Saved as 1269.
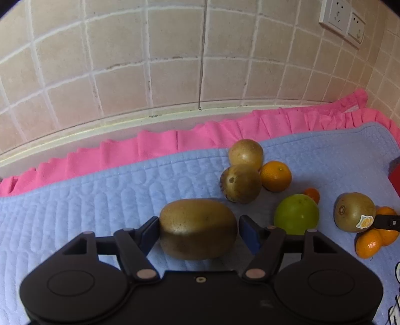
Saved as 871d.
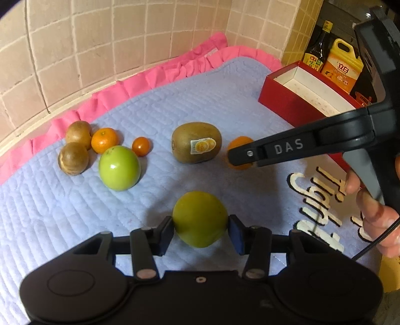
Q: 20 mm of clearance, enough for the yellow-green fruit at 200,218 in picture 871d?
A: nope
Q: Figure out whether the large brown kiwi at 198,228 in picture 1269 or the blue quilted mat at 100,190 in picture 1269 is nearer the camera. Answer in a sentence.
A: Comparing the blue quilted mat at 100,190 in picture 1269 with the large brown kiwi at 198,228 in picture 1269, the nearer to the camera is the large brown kiwi.
